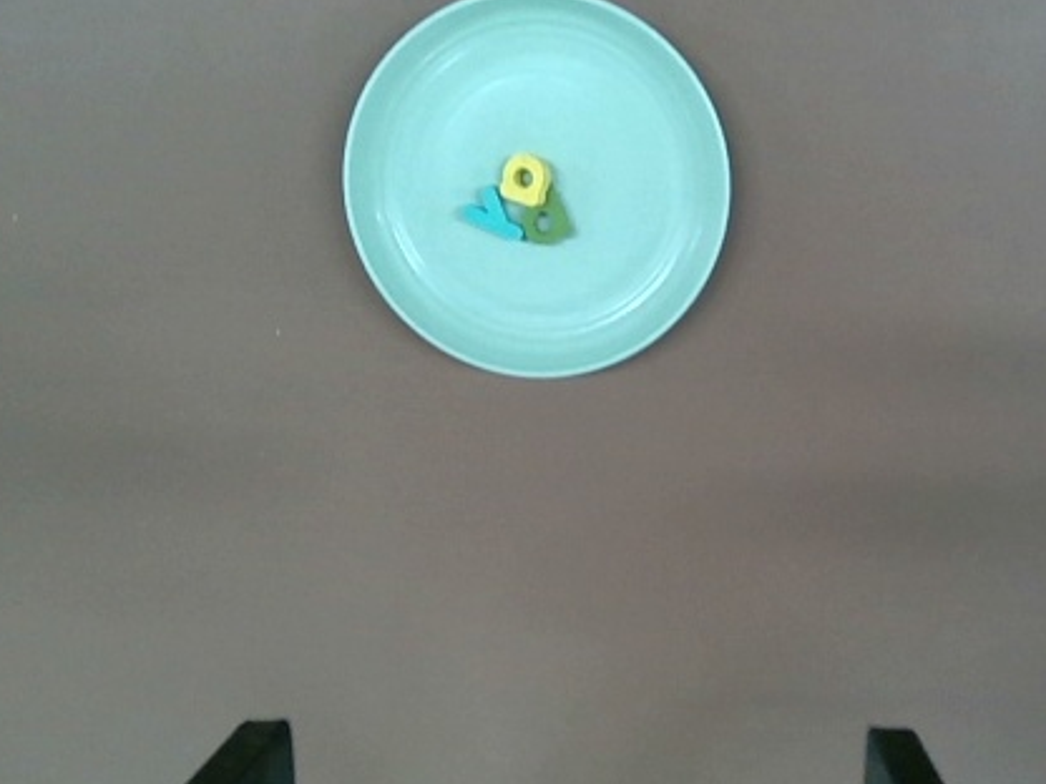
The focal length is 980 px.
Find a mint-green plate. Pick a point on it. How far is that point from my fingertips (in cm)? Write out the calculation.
Where the fingertips would meet: pixel (588, 750), depth ≈ 16.4 cm
Mint-green plate: pixel (541, 71), depth ≈ 50.2 cm
Forward = object depth − fingertip depth = 50.2 − 16.4 = 33.8 cm
Right of the fingertips ≈ -4.6 cm
Down from the fingertips ≈ -22.7 cm
Total distance = √(forward² + right² + down²) = √(33.8² + (-4.6)² + (-22.7)²) = 41.0 cm
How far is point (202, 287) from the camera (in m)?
0.535
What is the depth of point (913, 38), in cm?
50.8
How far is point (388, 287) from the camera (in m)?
0.515
